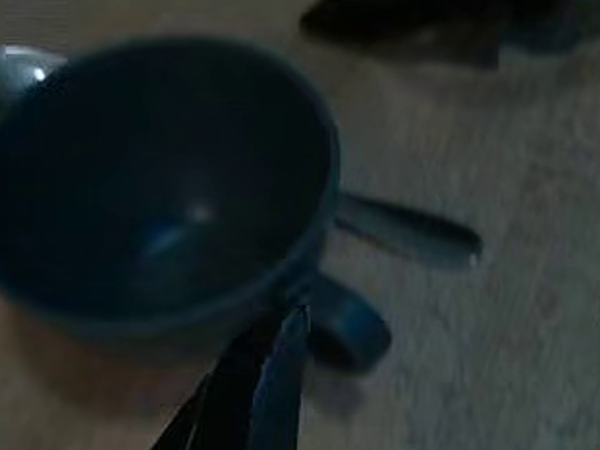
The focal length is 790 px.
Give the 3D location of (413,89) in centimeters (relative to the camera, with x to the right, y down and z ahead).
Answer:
(4.4, -5.2, 30.3)

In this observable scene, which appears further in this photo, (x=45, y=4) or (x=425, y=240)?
(x=45, y=4)

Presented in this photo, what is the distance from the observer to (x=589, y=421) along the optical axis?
0.727ft

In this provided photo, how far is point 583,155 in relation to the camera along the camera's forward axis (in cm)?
27.8

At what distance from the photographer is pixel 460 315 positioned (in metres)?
0.24

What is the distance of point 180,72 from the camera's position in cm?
23.3

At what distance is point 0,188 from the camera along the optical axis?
0.22m

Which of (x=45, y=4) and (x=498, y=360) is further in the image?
(x=45, y=4)

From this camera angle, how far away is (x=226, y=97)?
0.771 ft

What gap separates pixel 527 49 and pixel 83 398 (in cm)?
21.0

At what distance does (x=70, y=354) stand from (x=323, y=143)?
0.10 m

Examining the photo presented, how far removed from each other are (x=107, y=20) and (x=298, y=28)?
81mm

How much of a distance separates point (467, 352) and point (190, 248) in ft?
0.30

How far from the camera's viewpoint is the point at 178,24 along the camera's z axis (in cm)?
33.5

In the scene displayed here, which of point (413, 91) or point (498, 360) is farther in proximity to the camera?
point (413, 91)

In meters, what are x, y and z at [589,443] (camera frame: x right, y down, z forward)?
(0.082, 0.062, 0.218)

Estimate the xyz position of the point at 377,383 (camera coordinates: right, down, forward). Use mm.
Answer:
(23, 47, 235)

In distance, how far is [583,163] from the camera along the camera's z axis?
276mm

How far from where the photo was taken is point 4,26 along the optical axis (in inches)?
13.45

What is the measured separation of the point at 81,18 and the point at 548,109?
0.20 meters

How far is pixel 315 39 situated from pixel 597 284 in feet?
0.49
